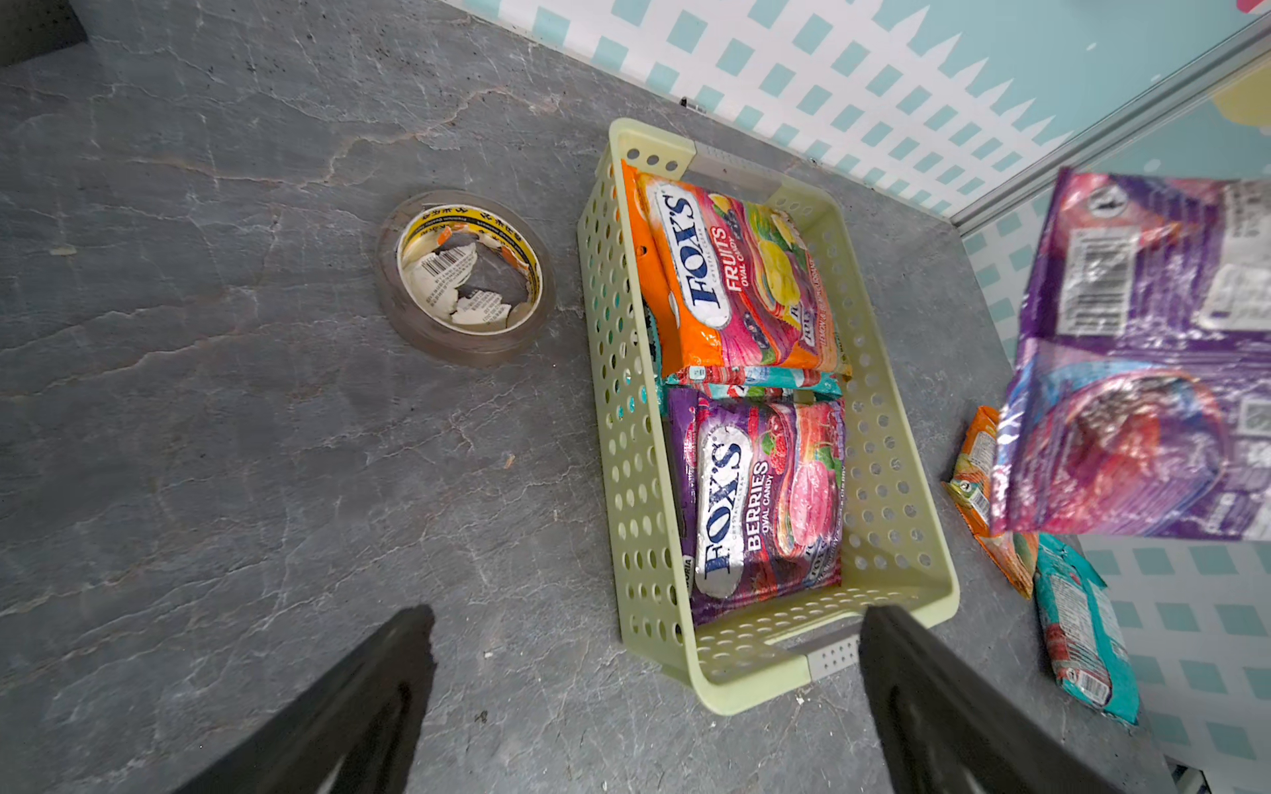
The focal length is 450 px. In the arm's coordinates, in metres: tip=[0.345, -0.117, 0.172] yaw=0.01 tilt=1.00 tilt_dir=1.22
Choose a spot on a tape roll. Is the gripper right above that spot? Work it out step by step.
Tape roll: pixel (465, 276)
Where the gripper would land: (489, 620)
Offset right in the picture ≈ -0.042 m
Offset up in the picture ≈ 0.167 m
Picture right, in the arm's axes = (cos(yaw), sin(yaw)) = (cos(0.01), sin(0.01)) = (1.000, 0.010)
Picture up, in the arm's axes = (-sin(yaw), cos(yaw)) = (-0.010, 1.000)
Move = offset right * picture right + offset up * picture up = -0.042 * (1.000, 0.010) + 0.167 * (-0.010, 1.000) = (-0.044, 0.167) m
Target = tip + move = (0.345, -0.117) + (-0.044, 0.167) = (0.301, 0.050) m
Length of the move = sqrt((-0.044)^2 + 0.167^2) = 0.173 m
Lined up (within 0.02 m)? 0.173 >= 0.02, so no
